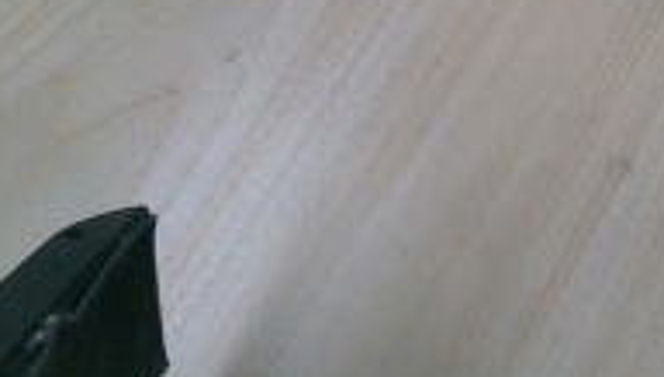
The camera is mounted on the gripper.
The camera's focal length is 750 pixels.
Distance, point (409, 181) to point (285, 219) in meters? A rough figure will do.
0.03 m
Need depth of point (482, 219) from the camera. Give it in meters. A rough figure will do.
0.15 m
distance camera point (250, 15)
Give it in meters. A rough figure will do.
0.16 m
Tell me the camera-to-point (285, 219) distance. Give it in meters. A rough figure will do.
0.15 m
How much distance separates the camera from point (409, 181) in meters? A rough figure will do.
0.15 m
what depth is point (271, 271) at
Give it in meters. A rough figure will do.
0.14 m
